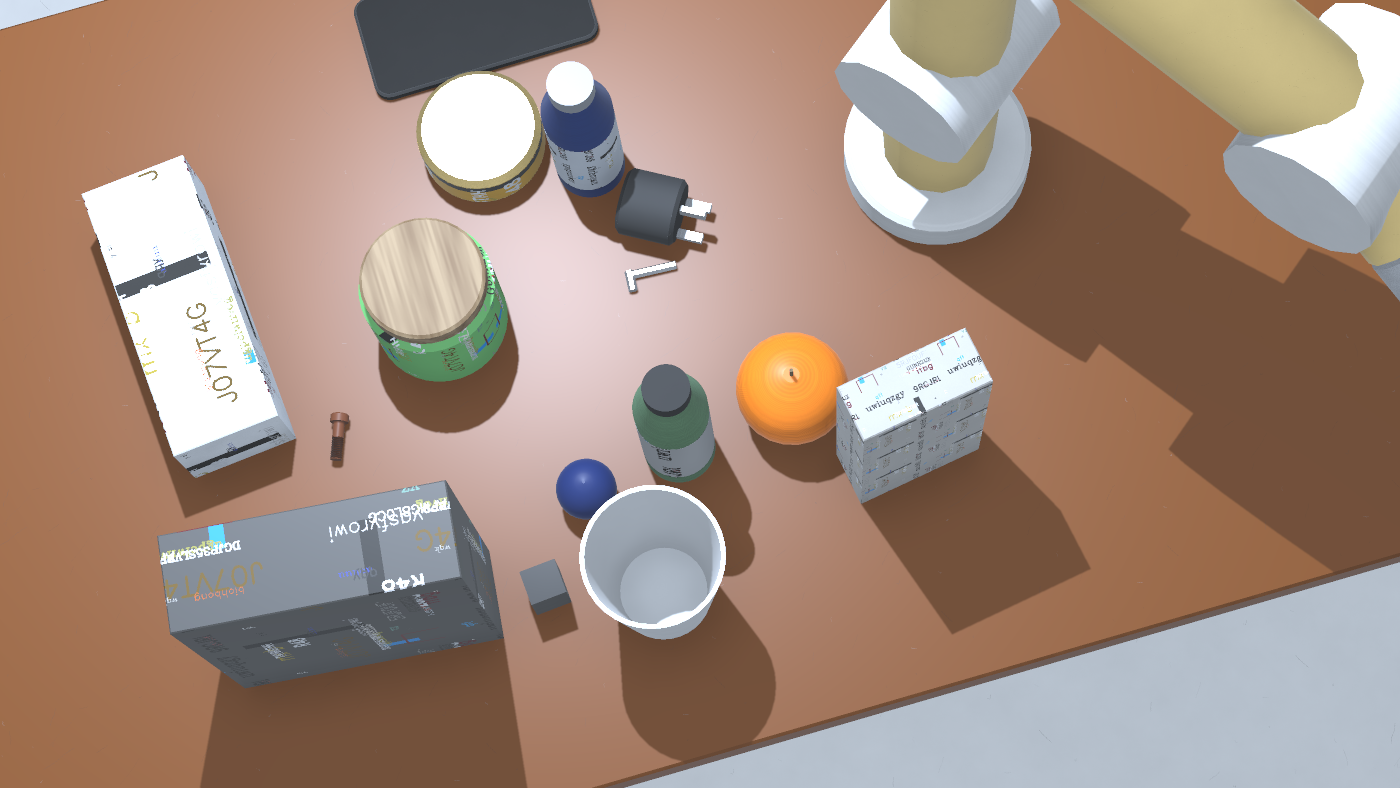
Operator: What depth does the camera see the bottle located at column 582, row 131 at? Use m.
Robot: That's 1.67 meters.
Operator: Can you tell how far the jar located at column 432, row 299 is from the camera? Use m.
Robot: I'd estimate 1.66 meters.
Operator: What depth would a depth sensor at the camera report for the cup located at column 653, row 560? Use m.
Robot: It's about 1.70 meters away.
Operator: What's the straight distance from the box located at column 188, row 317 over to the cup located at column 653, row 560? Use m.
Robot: Best guess: 0.34 meters.
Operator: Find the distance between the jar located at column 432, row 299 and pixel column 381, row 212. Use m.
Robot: ~0.14 meters
